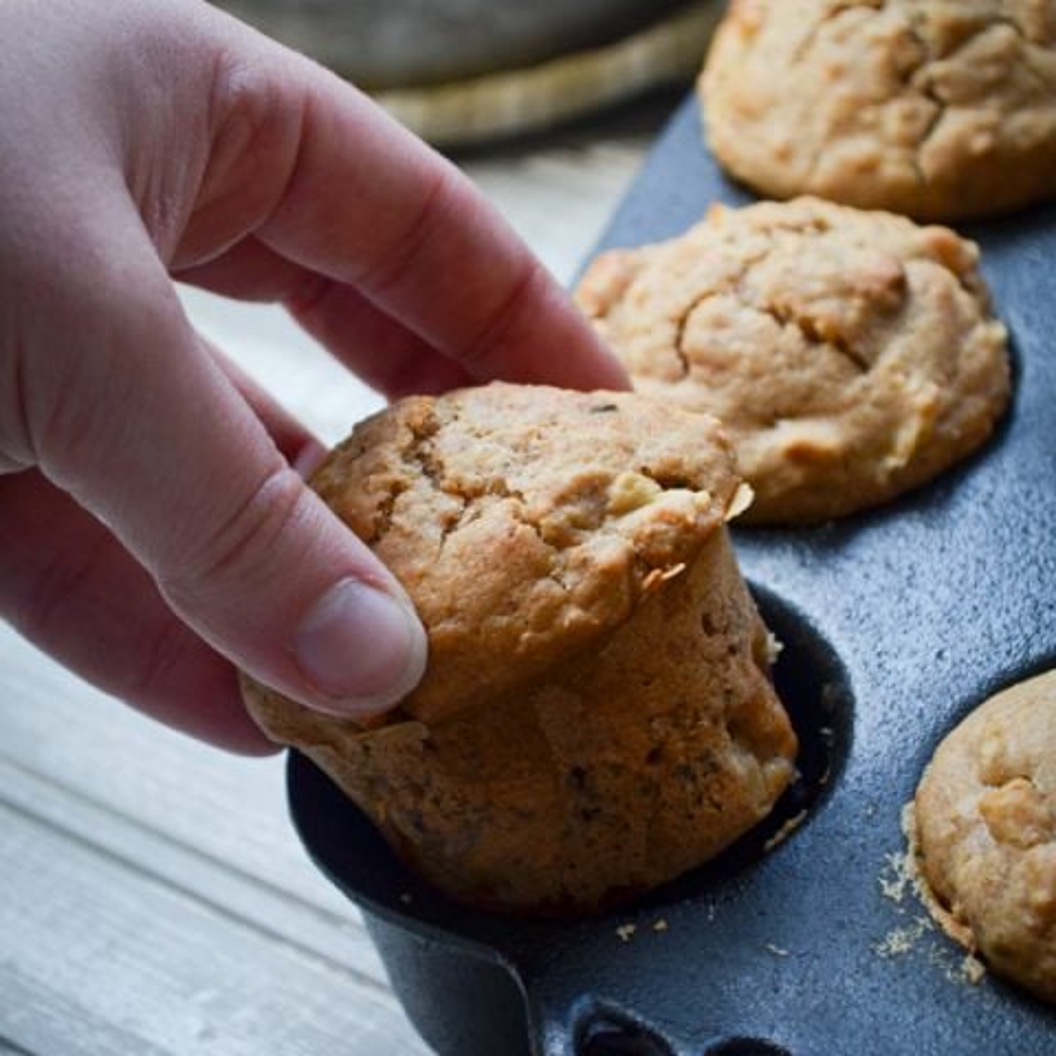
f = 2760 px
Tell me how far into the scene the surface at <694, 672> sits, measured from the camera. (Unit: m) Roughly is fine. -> 0.36 meters
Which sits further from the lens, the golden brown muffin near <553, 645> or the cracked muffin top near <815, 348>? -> The cracked muffin top
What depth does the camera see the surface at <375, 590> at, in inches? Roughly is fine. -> 13 inches
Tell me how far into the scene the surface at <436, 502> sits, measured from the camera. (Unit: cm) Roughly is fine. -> 36 centimeters
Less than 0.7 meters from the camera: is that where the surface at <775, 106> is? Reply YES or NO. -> YES
